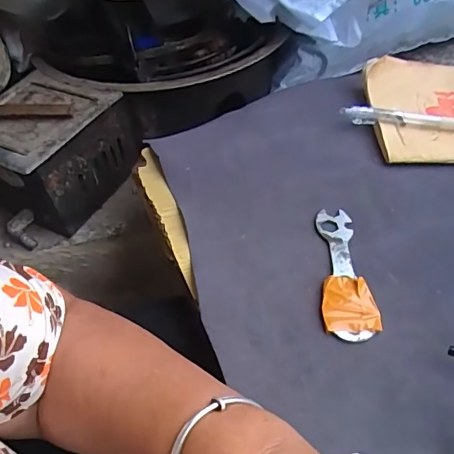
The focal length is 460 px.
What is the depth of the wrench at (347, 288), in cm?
34.9
